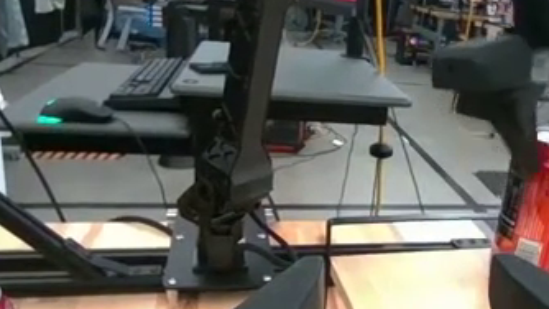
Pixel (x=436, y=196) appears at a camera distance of 115.1 in.
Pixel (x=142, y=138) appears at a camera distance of 39.9 in.
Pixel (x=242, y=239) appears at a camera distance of 26.3 in.
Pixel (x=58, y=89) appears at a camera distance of 46.6 in.
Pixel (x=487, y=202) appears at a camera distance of 111.9 in.
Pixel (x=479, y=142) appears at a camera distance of 152.0 in.
